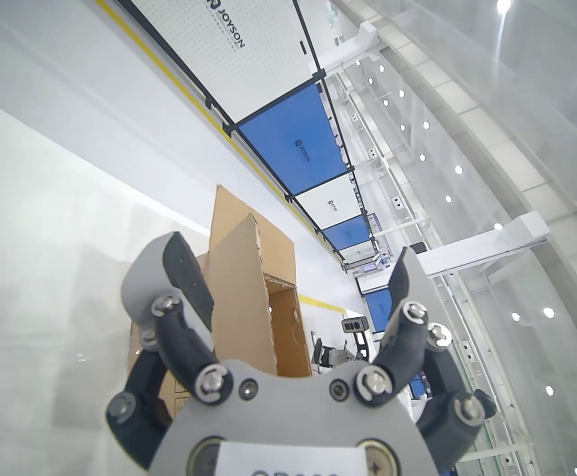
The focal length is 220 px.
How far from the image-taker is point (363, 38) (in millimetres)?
5168

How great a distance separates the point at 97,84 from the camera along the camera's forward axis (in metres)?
1.07

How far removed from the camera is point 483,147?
4102mm

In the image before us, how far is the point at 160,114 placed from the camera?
57.08 inches

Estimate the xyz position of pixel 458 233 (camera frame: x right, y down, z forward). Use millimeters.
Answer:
(4325, -127, 5512)

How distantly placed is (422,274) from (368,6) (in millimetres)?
8600

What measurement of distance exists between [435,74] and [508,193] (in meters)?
3.12

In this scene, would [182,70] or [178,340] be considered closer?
[178,340]

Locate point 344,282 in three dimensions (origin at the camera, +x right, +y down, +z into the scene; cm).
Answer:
(124.3, 108.5, 523.0)

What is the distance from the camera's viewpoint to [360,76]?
6.73 metres

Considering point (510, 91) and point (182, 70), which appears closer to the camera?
point (182, 70)

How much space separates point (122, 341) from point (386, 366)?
0.39 meters

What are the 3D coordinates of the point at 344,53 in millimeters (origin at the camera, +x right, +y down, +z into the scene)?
(1301, -4761, 5317)

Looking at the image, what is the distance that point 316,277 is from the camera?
11.573ft

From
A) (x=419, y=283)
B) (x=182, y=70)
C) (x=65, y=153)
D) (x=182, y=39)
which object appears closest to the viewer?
(x=419, y=283)

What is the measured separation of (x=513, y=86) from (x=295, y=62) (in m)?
4.32

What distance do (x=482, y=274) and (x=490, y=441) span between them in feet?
14.85

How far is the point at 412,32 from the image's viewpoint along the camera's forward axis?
4.88m

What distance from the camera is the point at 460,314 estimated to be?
575.4cm

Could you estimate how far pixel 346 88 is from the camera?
6.73 m

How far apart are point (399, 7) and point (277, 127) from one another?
228.47 inches

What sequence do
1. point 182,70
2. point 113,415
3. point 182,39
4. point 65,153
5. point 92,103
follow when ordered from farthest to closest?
point 182,70, point 182,39, point 92,103, point 65,153, point 113,415

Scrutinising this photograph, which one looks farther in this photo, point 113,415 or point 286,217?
point 286,217
